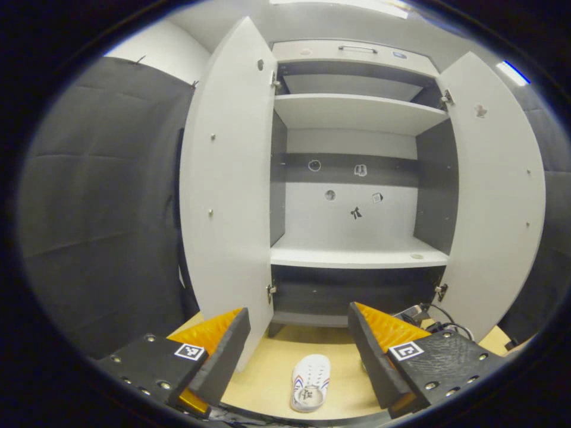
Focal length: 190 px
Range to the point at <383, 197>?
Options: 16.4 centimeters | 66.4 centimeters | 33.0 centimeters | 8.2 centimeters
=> 66.4 centimeters
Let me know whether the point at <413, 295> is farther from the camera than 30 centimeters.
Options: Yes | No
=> Yes
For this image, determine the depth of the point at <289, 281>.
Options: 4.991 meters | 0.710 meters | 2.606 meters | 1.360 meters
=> 0.710 meters
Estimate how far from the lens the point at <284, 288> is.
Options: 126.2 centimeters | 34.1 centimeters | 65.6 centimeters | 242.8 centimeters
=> 65.6 centimeters
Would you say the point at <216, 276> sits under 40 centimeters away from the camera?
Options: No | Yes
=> Yes
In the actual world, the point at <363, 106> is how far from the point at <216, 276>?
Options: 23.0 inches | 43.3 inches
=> 23.0 inches
